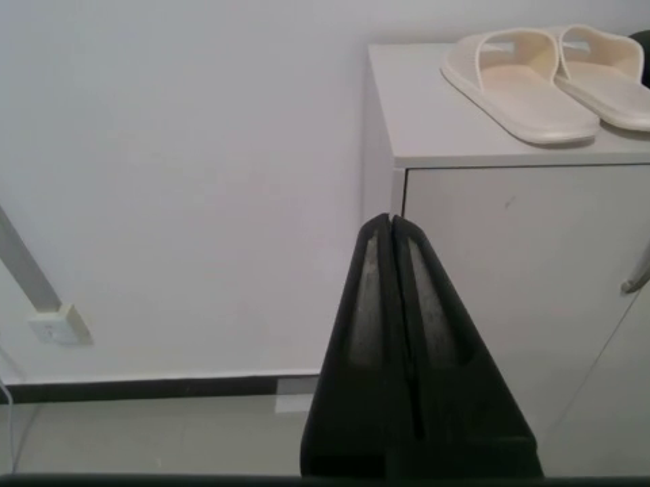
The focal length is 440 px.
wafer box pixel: not found
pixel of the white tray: not in frame
